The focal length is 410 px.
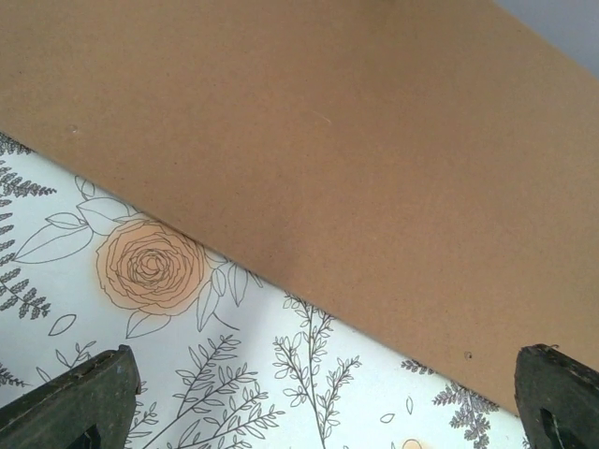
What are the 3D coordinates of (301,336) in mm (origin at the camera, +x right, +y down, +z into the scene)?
(1, 46, 166)

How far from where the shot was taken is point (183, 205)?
0.17 meters

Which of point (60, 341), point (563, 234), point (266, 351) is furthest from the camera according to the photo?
point (563, 234)

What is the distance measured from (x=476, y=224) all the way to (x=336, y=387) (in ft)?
0.40

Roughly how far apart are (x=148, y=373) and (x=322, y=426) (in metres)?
0.07

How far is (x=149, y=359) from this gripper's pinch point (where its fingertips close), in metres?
0.08

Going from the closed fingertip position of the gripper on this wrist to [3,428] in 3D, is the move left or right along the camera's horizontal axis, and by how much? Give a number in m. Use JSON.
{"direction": "left", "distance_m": 0.049}

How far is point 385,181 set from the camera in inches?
8.28

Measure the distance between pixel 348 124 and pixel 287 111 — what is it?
3.4 centimetres

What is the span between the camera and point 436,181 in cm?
22.4

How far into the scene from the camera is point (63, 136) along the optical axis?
0.16 metres

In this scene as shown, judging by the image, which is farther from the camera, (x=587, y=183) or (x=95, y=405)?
(x=587, y=183)

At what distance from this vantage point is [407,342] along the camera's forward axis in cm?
18.0

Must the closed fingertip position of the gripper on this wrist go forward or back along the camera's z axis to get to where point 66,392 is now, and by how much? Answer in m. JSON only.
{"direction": "back", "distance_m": 0.022}

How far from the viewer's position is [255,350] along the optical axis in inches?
6.22

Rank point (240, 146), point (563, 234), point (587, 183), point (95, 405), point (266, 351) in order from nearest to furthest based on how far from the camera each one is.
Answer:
point (95, 405) < point (266, 351) < point (240, 146) < point (563, 234) < point (587, 183)

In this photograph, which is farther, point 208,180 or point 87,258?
point 208,180

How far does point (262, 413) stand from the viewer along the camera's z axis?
0.492ft

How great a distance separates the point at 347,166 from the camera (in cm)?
20.5

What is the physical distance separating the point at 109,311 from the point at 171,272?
0.083 ft

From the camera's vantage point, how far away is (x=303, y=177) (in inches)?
7.63

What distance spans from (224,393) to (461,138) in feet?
0.65

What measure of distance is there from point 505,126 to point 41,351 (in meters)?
0.28

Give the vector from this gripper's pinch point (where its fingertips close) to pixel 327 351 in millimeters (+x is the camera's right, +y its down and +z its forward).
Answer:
(6, 18, 72)

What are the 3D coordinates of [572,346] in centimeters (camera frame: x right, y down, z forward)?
(15.0, 6.7, 21.5)

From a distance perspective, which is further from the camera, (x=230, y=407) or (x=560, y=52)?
(x=560, y=52)

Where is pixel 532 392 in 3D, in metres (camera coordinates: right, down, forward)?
(0.050, 0.036, 0.085)
